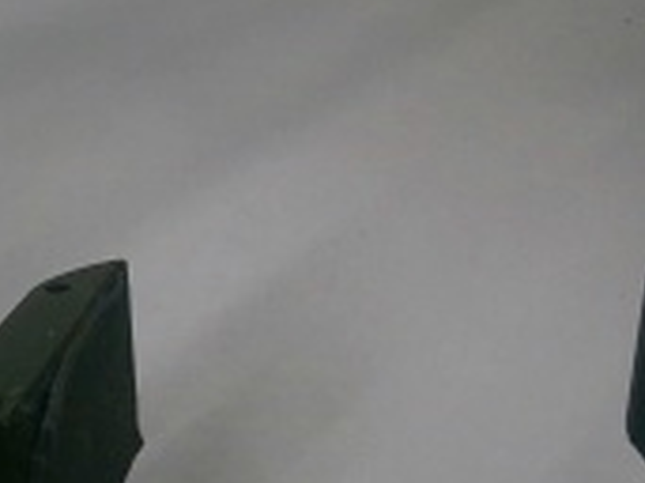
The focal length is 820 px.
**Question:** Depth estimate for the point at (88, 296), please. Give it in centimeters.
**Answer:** The depth of the point at (88, 296) is 8.6 cm.

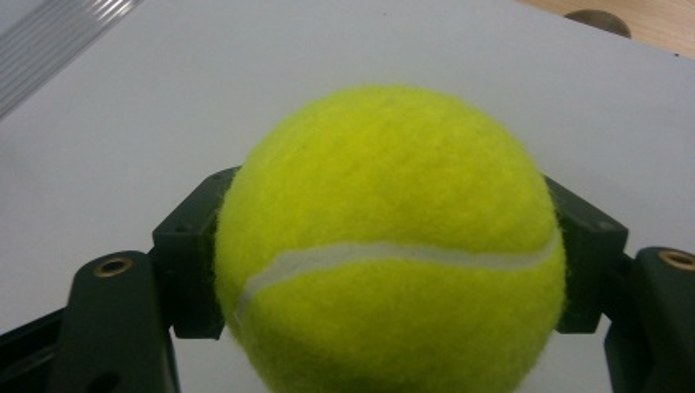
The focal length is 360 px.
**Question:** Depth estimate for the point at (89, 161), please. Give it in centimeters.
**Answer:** The depth of the point at (89, 161) is 25.6 cm.

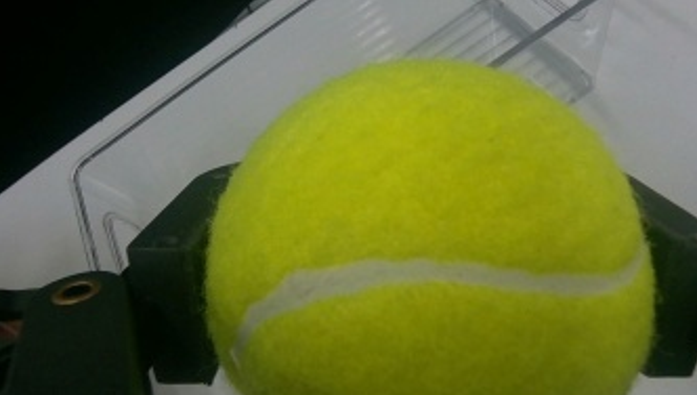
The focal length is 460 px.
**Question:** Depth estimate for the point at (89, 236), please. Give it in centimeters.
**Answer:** The depth of the point at (89, 236) is 22.2 cm.

